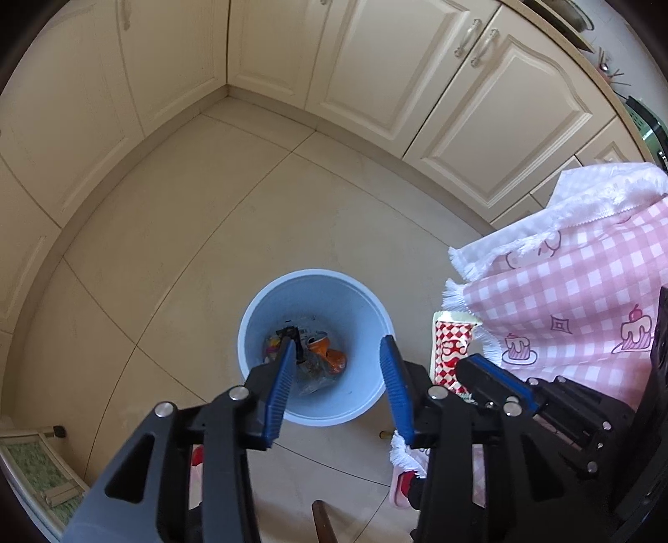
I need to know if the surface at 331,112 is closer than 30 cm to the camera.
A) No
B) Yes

A

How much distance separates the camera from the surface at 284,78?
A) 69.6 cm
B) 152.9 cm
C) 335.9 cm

A

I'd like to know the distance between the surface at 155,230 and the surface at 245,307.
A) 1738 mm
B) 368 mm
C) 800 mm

B

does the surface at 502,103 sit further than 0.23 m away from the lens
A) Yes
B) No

A

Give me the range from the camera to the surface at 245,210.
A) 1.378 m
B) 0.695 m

B

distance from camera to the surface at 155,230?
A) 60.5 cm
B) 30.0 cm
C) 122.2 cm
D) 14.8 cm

A

